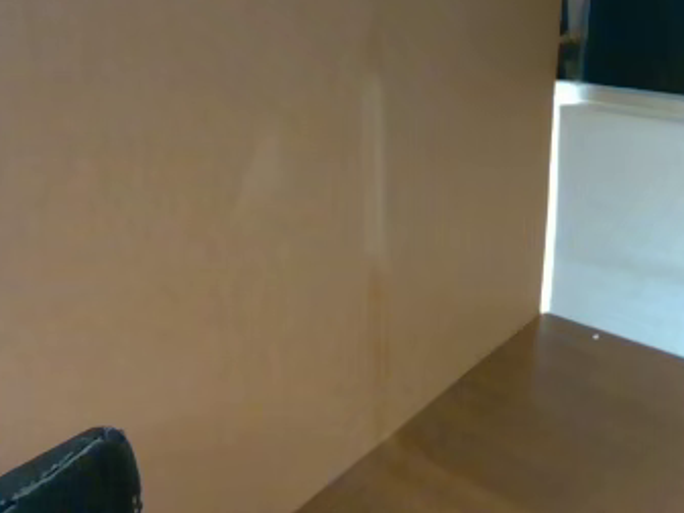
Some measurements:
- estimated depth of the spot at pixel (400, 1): 64.7 centimetres
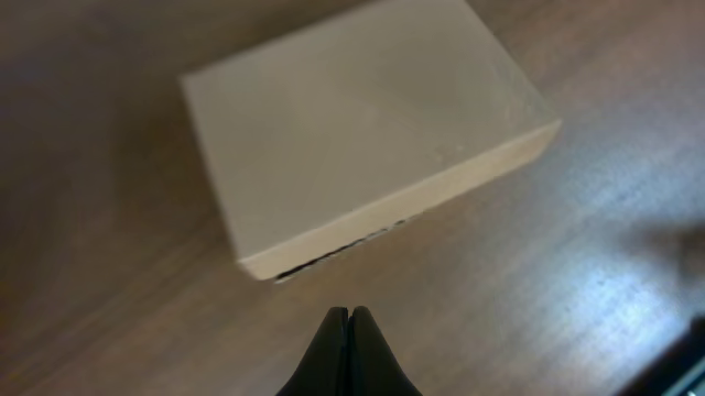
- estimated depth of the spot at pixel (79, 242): 31.7 centimetres
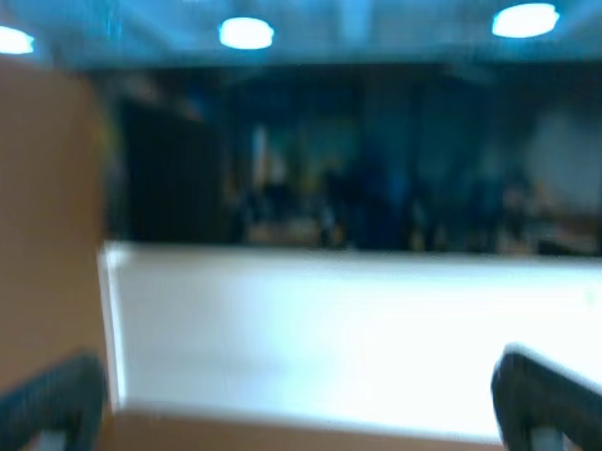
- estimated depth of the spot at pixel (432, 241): 93.5 centimetres
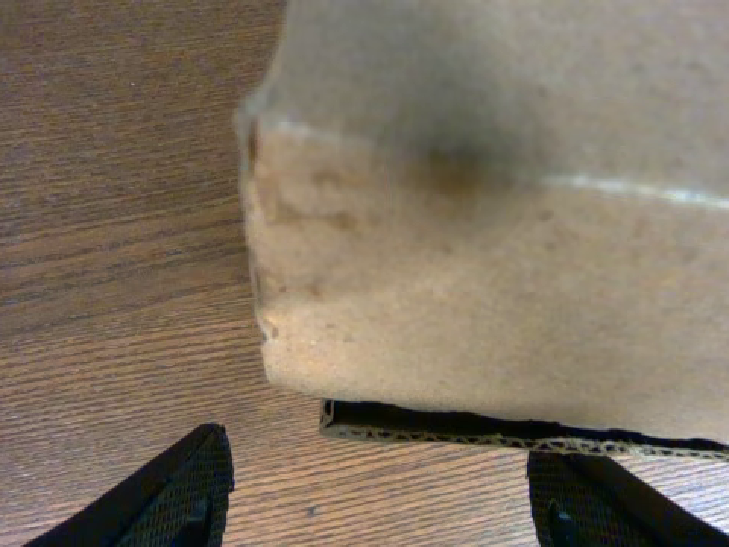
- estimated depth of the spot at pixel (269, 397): 15.6 centimetres
